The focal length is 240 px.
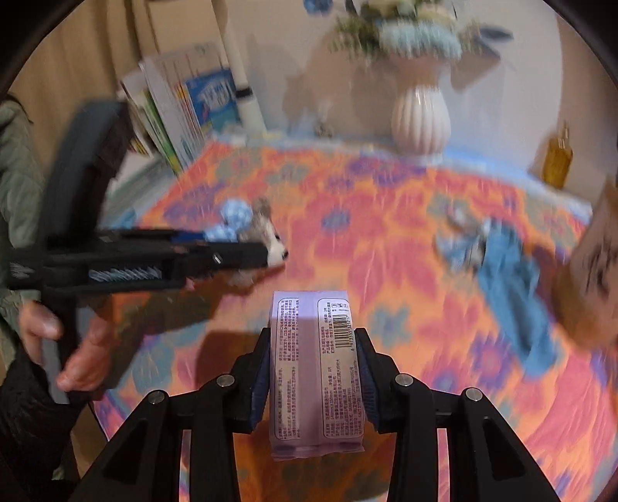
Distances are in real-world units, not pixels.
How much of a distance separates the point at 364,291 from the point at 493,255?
0.379 ft

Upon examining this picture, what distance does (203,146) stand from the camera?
0.424m

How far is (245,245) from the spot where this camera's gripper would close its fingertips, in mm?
69

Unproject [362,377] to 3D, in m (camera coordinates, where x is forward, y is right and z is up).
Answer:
(0.087, 0.020, -0.041)

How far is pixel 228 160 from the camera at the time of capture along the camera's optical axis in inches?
14.75

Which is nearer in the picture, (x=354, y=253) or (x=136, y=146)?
(x=354, y=253)

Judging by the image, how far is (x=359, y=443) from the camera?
7.7 cm

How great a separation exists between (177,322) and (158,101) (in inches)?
16.70

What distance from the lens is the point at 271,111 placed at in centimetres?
45.5

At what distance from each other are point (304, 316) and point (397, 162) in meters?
0.282

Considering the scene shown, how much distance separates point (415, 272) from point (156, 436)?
18.5cm

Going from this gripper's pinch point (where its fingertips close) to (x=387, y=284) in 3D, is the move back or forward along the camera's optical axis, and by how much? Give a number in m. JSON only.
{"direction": "forward", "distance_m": 0.042}

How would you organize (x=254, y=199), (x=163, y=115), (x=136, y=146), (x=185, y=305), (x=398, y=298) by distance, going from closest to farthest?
1. (x=398, y=298)
2. (x=185, y=305)
3. (x=254, y=199)
4. (x=163, y=115)
5. (x=136, y=146)

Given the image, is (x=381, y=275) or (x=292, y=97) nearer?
(x=381, y=275)

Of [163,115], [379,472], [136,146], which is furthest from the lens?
[136,146]

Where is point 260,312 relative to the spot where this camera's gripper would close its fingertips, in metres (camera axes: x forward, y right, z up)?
(0.044, -0.040, 0.008)

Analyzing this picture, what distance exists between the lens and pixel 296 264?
19.8 centimetres

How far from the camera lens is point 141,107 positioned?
29.6cm

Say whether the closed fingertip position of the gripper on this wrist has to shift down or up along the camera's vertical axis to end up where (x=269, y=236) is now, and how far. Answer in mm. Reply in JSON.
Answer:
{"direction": "up", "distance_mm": 61}

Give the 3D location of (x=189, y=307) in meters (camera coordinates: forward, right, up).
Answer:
(0.185, -0.105, -0.029)

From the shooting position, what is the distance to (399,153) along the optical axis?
1.038 feet

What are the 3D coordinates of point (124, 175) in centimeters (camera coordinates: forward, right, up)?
(35.0, -39.0, 20.6)

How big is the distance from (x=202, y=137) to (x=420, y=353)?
20.80 inches

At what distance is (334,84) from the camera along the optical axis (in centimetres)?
35.4

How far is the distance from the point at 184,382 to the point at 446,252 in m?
0.232

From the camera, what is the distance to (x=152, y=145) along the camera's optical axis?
389 millimetres

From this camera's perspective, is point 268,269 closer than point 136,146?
Yes
